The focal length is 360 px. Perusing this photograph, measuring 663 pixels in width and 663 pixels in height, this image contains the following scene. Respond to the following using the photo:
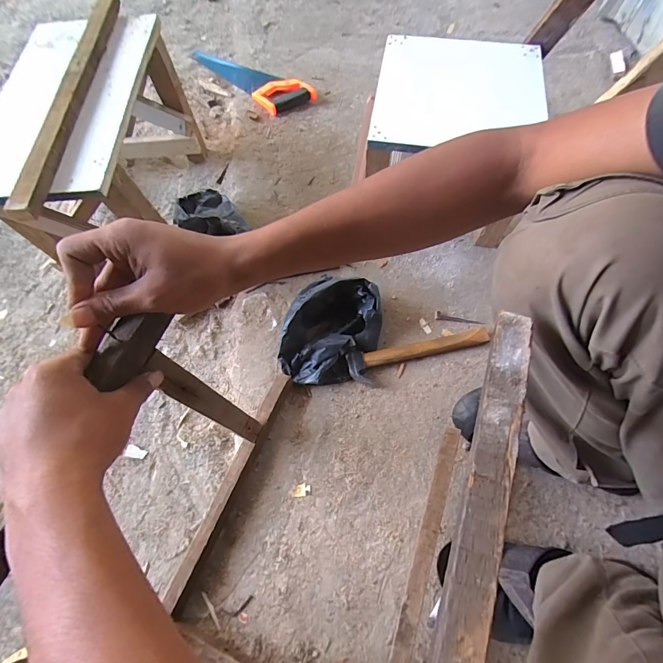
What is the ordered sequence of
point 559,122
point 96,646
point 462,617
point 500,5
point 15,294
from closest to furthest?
point 96,646, point 462,617, point 559,122, point 15,294, point 500,5

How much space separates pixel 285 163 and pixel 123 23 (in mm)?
362

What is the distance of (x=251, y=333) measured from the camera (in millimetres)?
653

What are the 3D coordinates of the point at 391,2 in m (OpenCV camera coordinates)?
(0.181, -0.995, 1.098)

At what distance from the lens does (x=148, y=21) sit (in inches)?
24.95

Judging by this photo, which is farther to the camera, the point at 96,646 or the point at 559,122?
the point at 559,122

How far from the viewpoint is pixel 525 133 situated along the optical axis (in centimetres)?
28.0

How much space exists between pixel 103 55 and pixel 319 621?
924mm

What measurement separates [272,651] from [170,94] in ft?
3.083

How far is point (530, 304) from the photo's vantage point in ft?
0.825

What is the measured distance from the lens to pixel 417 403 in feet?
1.952

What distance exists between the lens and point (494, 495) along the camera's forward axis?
198mm

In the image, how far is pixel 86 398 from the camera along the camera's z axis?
0.243m

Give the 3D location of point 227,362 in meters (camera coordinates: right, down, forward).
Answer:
(-0.185, 0.055, 0.642)

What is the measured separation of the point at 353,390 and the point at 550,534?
0.344 metres

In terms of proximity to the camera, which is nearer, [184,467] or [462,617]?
[462,617]

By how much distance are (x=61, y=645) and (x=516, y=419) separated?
0.247 m

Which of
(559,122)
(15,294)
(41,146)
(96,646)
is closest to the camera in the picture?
(96,646)

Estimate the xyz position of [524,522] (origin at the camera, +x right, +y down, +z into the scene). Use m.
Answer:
(0.275, 0.274, 0.518)

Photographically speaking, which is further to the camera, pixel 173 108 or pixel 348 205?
pixel 173 108

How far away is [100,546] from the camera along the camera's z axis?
187mm

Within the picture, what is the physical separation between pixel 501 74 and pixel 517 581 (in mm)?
832

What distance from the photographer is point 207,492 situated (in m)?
0.550
